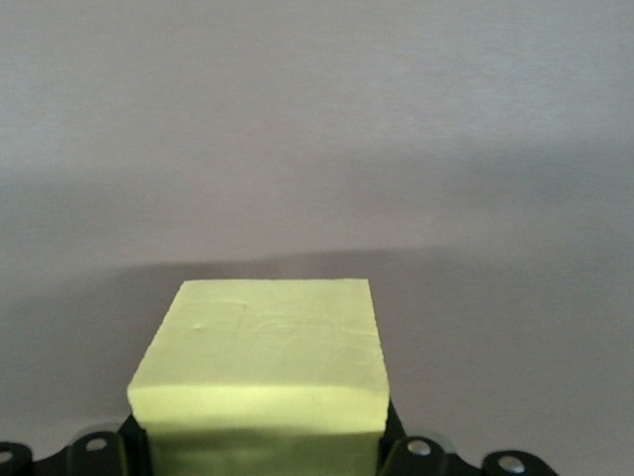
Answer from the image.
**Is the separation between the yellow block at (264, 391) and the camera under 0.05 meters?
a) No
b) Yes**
a) No

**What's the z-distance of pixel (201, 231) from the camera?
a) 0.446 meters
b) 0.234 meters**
b) 0.234 meters

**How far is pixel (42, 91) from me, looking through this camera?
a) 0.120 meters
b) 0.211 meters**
b) 0.211 meters

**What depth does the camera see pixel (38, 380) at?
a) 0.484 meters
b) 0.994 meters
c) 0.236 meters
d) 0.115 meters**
c) 0.236 meters

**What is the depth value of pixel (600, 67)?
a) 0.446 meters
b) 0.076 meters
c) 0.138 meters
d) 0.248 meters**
d) 0.248 meters

